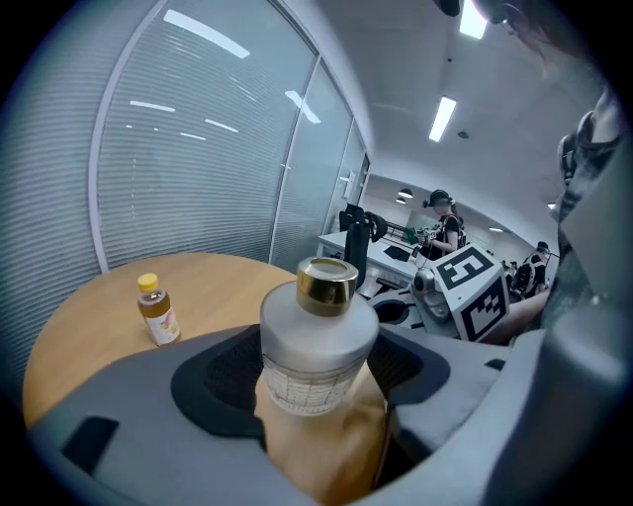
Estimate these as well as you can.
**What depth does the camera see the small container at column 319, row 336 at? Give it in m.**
around 0.06 metres

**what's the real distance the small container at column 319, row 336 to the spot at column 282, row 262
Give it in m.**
around 1.53 metres

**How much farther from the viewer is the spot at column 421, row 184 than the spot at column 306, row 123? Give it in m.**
around 2.02 metres

